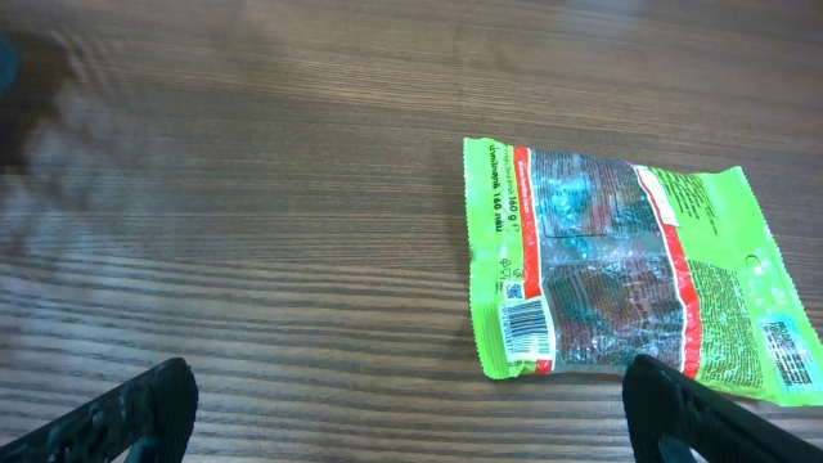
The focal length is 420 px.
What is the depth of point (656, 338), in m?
0.194
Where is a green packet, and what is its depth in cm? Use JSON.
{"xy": [632, 290], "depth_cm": 20.5}
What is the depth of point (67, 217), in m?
0.206
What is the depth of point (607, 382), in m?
0.209
